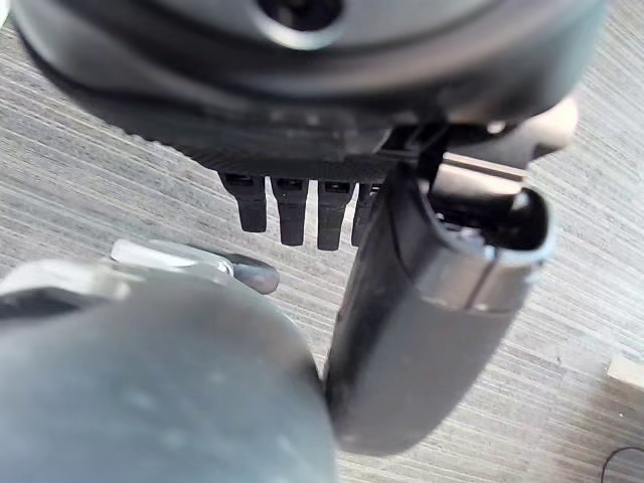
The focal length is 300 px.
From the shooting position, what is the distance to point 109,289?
0.12 meters

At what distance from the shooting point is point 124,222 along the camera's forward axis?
1.932 ft

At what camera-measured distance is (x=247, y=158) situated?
0.08m

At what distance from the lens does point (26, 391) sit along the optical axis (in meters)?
0.07

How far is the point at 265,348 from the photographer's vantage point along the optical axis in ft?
0.32

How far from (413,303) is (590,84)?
1066mm

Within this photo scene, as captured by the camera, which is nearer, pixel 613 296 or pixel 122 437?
pixel 122 437

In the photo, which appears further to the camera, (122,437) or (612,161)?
(612,161)

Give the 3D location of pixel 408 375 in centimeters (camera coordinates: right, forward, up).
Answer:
(1.6, 6.8, -2.7)

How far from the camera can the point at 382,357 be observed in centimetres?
6.7

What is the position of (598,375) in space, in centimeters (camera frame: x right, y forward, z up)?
(70.2, 81.2, -32.2)

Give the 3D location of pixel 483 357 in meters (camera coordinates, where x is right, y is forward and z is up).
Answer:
(0.032, 0.066, -0.022)

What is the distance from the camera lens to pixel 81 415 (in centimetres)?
7.1

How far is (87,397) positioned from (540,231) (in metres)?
0.11

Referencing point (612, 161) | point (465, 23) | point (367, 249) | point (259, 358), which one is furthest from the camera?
point (612, 161)

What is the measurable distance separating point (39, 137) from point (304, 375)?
2.469 feet

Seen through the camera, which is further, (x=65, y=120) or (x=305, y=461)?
(x=65, y=120)

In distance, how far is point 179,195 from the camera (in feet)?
1.98

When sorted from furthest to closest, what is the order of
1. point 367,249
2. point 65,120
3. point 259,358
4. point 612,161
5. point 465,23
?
point 612,161 > point 65,120 > point 259,358 > point 367,249 > point 465,23

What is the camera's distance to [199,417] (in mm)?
77

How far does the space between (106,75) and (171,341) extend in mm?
76

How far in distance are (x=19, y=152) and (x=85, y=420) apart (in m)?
0.74

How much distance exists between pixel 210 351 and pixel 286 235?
0.10 meters
